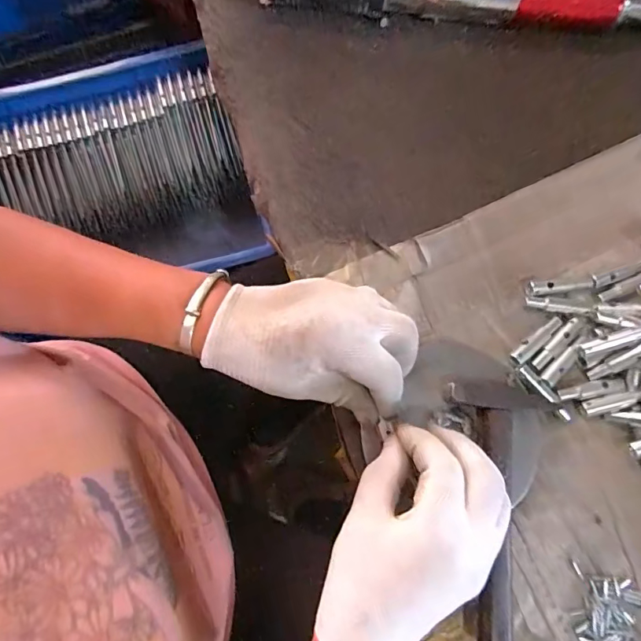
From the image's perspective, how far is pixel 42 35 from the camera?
73.2 centimetres

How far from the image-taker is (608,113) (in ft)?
1.485

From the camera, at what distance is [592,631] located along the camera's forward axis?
29.5 centimetres

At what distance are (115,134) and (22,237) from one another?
350mm

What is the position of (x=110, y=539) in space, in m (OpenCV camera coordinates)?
(-0.117, 0.123, 0.238)

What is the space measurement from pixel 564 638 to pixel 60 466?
34.2cm

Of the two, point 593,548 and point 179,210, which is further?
point 179,210

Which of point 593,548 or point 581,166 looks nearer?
point 593,548

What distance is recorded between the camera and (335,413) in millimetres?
321

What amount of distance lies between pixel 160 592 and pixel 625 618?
0.311 m

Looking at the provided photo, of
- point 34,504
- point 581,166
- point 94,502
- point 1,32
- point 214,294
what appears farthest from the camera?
point 1,32

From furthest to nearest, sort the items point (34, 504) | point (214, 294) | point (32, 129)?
point (32, 129) → point (214, 294) → point (34, 504)

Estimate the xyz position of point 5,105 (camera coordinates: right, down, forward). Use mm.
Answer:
(-401, -271, 570)

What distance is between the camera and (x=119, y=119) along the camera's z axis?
0.588m

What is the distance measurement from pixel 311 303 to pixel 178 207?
45.4 cm

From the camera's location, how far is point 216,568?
32.8 cm

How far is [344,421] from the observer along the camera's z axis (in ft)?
1.047

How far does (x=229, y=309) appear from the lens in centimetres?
27.7

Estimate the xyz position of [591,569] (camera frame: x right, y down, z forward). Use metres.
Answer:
(0.189, 0.175, 0.307)

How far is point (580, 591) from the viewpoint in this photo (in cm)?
30.3

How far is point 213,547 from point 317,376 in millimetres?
172

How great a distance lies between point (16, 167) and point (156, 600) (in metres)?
0.586

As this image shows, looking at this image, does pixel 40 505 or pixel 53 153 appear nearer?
pixel 40 505
